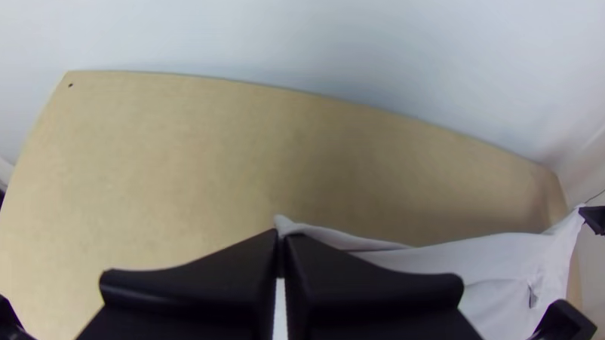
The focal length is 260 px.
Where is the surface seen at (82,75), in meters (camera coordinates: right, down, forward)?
(-0.270, -0.118, 0.221)

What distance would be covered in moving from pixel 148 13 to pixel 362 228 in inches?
11.90

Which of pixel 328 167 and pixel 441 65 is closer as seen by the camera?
pixel 328 167

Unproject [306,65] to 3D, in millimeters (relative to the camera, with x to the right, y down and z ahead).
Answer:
(6, -123, 289)

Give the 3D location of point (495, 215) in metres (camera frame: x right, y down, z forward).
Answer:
(0.302, 0.070, 0.318)

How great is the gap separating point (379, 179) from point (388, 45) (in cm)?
15.5

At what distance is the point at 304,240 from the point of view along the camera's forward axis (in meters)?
0.08

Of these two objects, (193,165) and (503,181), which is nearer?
(193,165)

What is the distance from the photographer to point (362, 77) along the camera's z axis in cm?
31.1

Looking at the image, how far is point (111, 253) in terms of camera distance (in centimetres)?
15.7

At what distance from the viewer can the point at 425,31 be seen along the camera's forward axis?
0.25 meters

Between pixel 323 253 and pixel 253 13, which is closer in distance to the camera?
pixel 323 253

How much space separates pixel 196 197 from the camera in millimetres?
204

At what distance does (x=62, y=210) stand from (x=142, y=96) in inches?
5.77

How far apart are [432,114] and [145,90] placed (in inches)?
16.25

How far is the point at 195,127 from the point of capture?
0.777 feet

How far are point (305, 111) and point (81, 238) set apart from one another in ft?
0.85

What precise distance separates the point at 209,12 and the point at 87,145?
179mm

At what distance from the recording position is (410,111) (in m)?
0.38

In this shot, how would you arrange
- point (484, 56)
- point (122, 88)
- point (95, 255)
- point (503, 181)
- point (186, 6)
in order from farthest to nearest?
point (503, 181)
point (484, 56)
point (122, 88)
point (186, 6)
point (95, 255)

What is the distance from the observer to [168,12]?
19.9cm

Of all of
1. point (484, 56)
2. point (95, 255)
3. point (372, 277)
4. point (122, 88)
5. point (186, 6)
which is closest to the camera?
point (372, 277)

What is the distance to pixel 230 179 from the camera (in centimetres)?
22.2
